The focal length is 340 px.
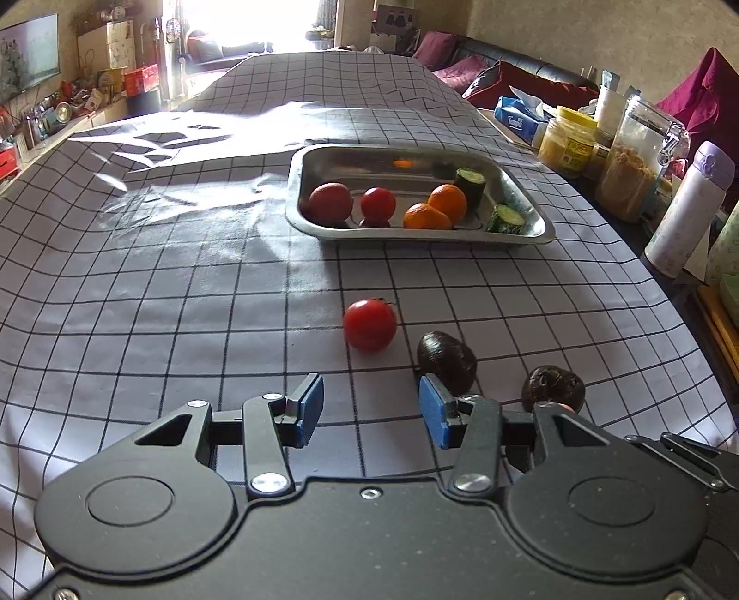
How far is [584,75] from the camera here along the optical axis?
140.7cm

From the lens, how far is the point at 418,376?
0.213 meters

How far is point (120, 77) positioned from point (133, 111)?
0.446 m

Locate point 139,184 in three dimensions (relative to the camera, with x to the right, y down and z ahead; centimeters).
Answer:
(-29.5, -14.6, 34.4)

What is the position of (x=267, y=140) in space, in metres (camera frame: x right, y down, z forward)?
(-0.146, -0.221, 0.423)

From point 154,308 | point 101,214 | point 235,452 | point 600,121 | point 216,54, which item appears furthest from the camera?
point 216,54

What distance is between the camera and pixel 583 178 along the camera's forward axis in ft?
1.597

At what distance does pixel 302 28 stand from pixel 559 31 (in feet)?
10.309

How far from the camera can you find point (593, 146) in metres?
0.437

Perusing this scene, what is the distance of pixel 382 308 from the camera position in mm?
210

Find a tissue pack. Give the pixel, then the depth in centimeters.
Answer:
(517, 121), 56.2 centimeters

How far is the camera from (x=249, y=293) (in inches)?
9.66

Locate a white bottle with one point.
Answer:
(688, 213)

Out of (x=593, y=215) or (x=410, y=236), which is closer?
(x=410, y=236)

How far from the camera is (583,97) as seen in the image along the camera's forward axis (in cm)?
82.8

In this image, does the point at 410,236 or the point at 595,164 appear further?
the point at 595,164

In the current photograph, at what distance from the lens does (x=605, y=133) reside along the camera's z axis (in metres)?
0.439

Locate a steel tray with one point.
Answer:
[531, 231]

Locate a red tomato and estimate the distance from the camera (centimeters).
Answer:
(370,324), 20.5 centimeters

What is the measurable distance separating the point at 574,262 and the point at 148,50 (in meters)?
4.515

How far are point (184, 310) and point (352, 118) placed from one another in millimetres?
412
